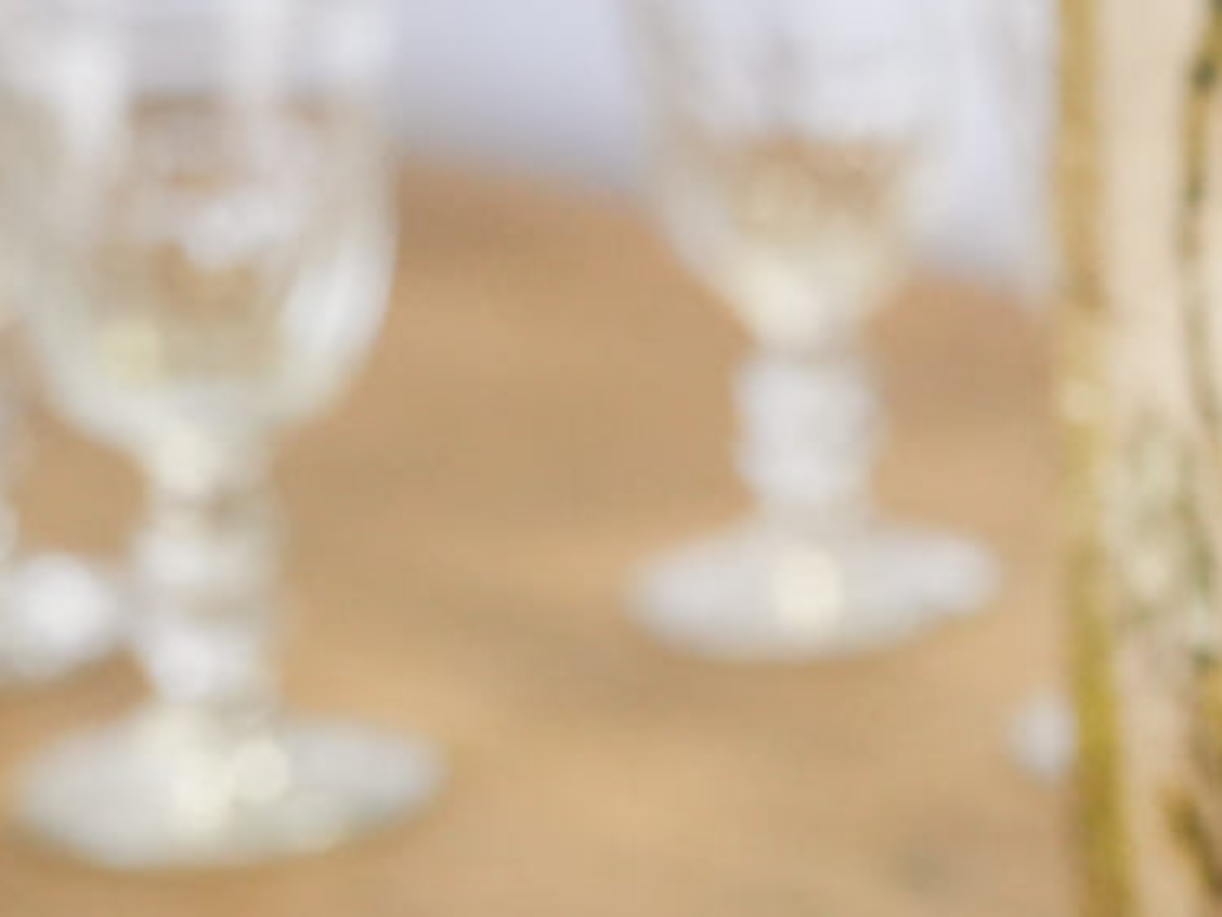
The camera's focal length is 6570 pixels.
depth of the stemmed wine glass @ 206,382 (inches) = 38.2
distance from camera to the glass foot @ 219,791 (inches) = 37.9
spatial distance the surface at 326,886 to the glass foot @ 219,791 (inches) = 1.4
